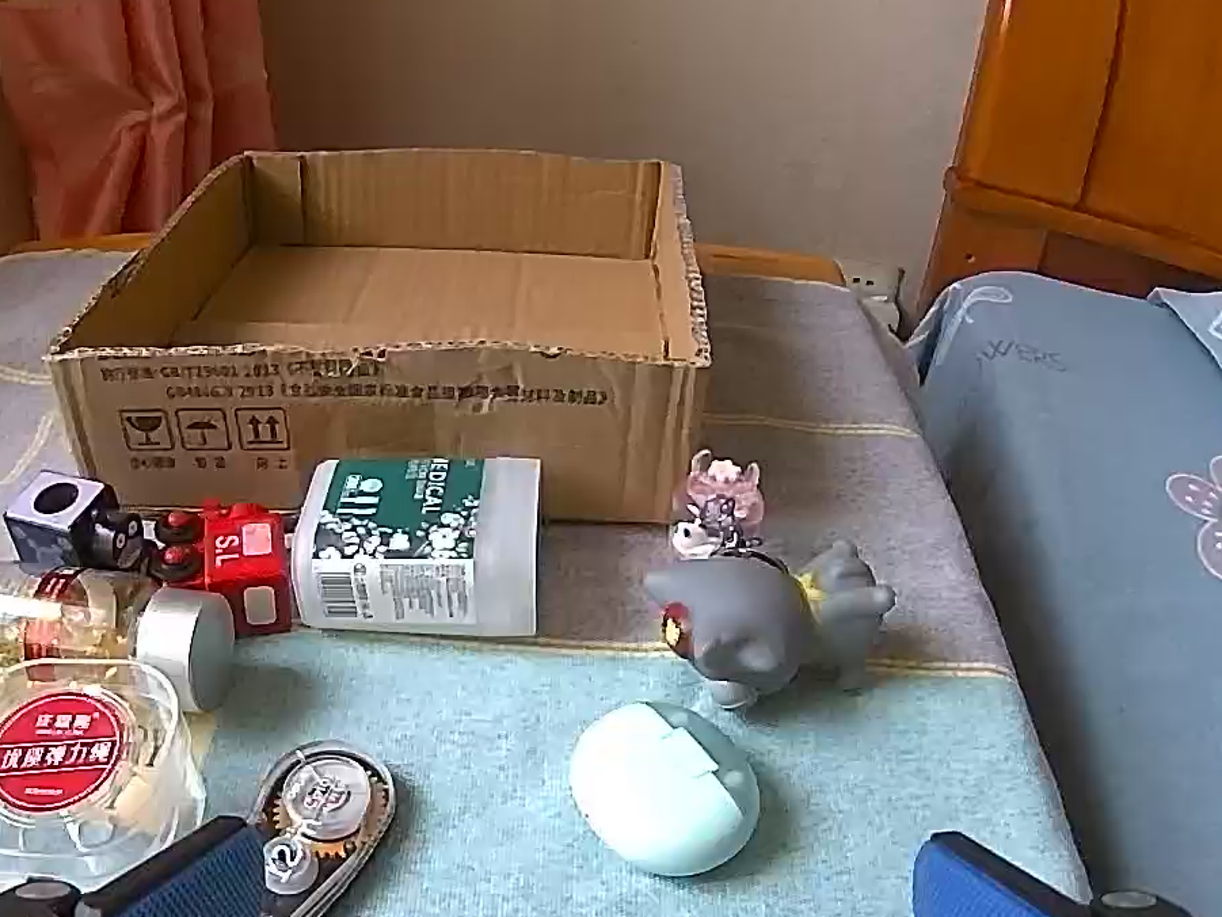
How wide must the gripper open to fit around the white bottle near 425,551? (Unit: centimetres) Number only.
8.4

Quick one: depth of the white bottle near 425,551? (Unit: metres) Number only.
0.330

